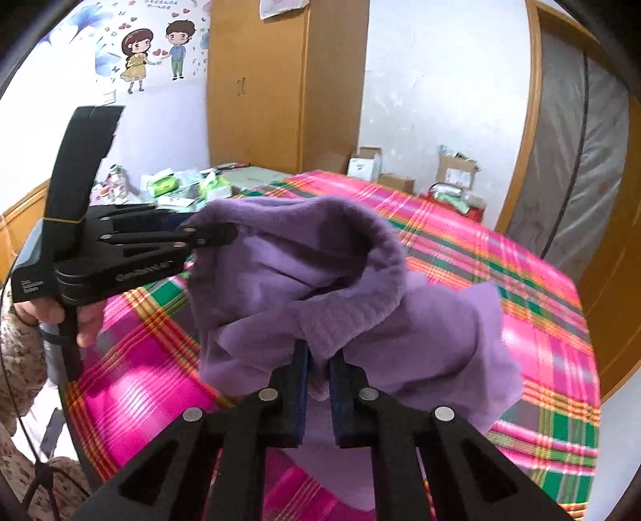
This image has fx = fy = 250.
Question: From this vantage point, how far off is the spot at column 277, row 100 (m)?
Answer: 0.911 m

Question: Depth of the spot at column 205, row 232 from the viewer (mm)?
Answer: 161 mm

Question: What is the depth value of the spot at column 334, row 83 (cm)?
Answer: 94.1 cm

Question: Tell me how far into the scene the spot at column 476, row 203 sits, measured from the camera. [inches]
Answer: 37.2 in

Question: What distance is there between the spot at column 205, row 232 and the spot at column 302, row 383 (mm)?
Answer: 128 mm

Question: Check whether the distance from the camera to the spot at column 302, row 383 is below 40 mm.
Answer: No

